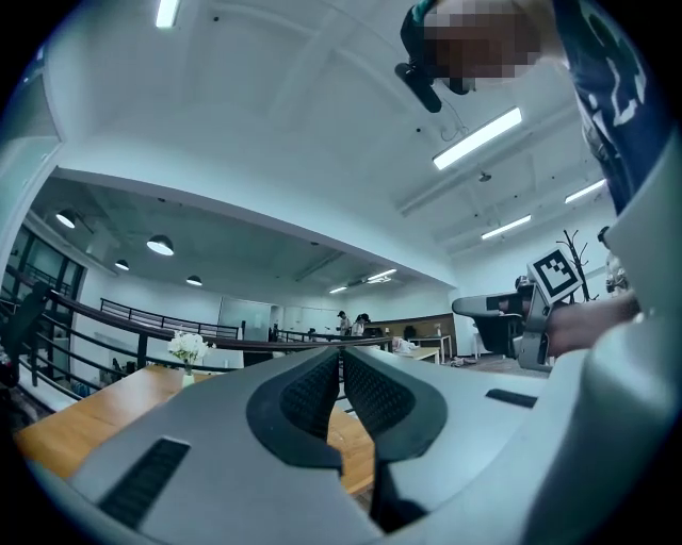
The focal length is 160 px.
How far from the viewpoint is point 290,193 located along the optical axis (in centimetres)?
174.1

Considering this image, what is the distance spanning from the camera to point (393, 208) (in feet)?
10.21

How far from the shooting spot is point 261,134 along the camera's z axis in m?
1.76

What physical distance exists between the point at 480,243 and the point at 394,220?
3150 millimetres

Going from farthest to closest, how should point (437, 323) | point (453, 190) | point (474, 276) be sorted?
1. point (437, 323)
2. point (474, 276)
3. point (453, 190)

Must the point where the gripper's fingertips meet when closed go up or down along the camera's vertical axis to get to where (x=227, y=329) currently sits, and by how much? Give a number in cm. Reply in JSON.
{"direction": "down", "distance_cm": 229.8}

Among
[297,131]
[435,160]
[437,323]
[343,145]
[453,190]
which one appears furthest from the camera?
[437,323]

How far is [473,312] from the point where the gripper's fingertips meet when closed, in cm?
20.4

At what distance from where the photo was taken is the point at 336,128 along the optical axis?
1956 mm

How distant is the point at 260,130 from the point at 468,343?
644.3cm

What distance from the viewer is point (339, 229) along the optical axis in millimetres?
1994

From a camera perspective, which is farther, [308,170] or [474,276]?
[474,276]

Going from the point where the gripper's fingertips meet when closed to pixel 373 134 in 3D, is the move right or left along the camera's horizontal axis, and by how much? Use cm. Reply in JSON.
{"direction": "right", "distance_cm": 53.2}

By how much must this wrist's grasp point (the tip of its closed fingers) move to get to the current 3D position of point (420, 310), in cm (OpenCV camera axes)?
(264.4, 129.9, 469.9)

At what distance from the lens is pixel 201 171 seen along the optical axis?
1177 millimetres

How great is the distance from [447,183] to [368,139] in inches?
64.39

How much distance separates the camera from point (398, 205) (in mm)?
3237

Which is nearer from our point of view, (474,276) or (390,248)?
(390,248)

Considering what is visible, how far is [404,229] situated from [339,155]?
186.2cm

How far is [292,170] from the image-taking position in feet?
6.15

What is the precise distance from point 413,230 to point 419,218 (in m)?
0.41

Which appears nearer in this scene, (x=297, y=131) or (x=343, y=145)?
(x=297, y=131)

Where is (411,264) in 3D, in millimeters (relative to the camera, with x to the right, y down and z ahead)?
(1331, -77, 2775)

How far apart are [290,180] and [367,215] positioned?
1280 millimetres

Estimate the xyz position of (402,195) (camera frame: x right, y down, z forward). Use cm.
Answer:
(134.3, -155.3, 309.6)

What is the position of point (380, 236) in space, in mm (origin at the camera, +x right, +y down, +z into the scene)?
(673, -508, 2484)

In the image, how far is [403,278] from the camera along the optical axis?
5291 mm
